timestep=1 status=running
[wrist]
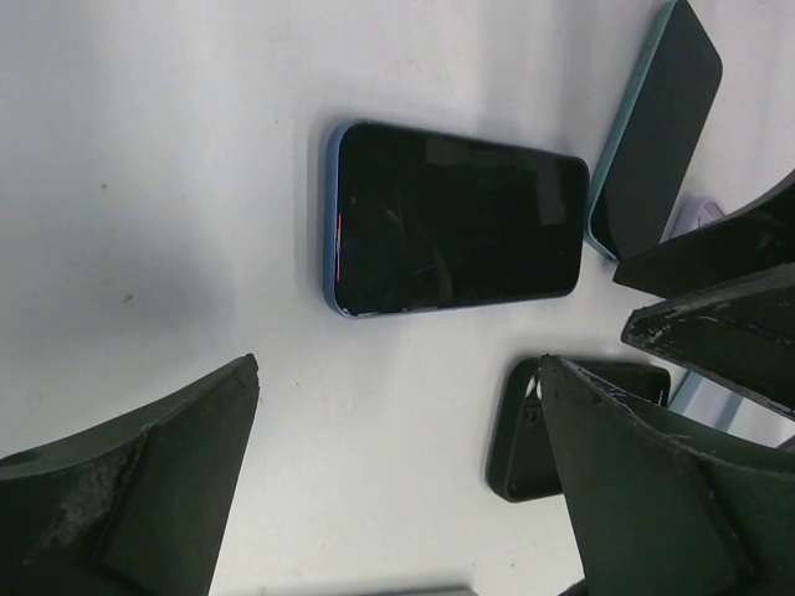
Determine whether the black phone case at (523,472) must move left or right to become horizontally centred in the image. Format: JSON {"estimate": "left"}
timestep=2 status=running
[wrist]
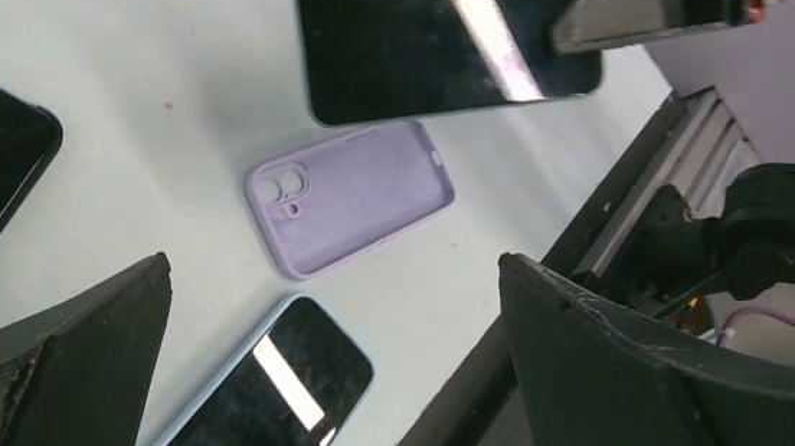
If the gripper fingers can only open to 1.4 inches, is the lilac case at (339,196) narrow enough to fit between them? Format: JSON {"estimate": false}
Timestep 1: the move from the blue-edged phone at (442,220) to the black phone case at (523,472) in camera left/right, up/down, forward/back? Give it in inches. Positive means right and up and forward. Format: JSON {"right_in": 1.9, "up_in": -4.9, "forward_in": 2.5}
